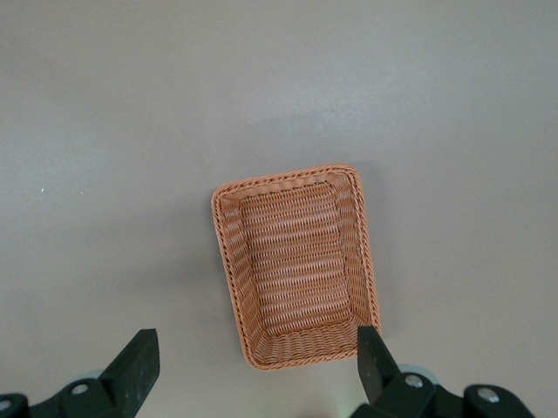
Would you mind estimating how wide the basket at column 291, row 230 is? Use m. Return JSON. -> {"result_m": 0.240}
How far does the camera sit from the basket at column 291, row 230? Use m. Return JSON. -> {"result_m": 0.610}
